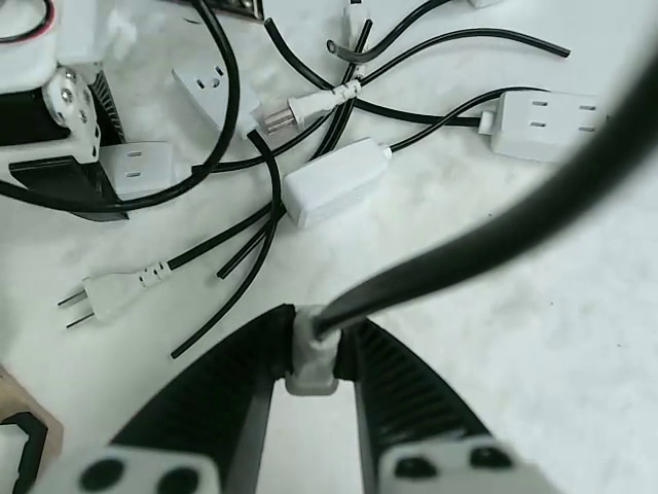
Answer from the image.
| 3D distance between the white plug near (307, 361) and point (160, 246) | 5.5 in |
| camera-nearest of point (574, 34) and the white plug near (307, 361) | the white plug near (307, 361) |
| shallower of point (458, 100) and point (95, 154) | point (95, 154) |
| shallower of point (417, 456) and point (533, 30) | point (417, 456) |
